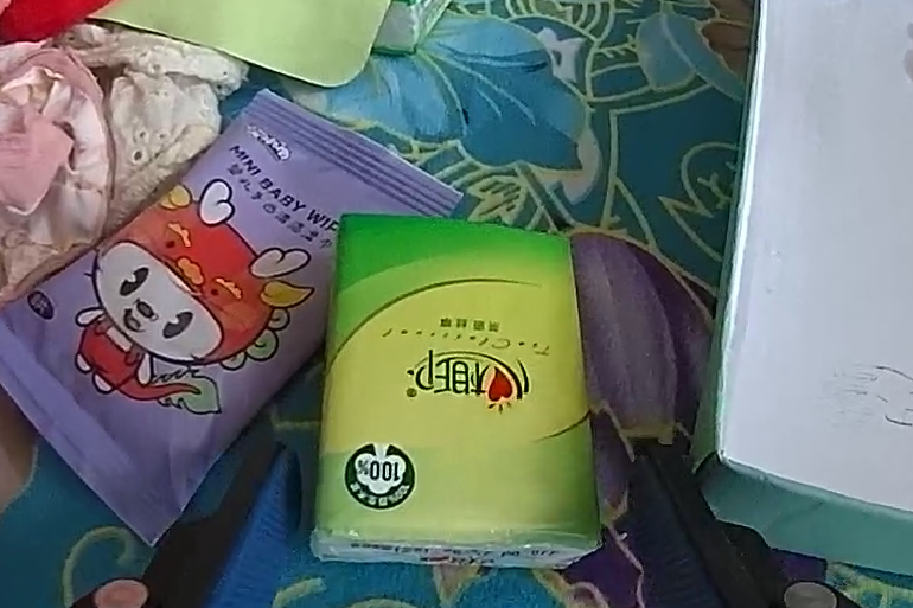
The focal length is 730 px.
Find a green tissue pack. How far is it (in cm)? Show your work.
Location: (458, 390)
Endpoints: (324, 386), (587, 396)
Apparent span = sqrt((587 - 324)**2 + (396 - 386)**2) = 263 px
Actual span ~ 4.5 cm
Distance from the camera = focal length * actual span / apparent span = 730 * 4.5 / 263 = 12.5 cm
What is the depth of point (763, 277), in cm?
15.6
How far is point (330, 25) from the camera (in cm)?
19.6
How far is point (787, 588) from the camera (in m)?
0.07
